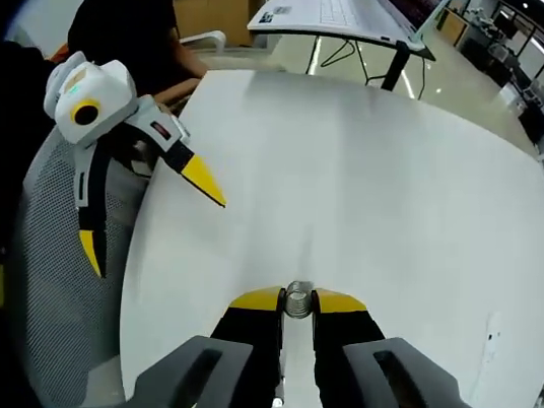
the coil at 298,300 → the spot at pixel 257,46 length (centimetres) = 211.3
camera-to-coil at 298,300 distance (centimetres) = 11.2
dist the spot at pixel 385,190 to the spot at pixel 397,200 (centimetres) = 2.3
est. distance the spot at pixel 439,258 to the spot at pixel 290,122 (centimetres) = 30.4
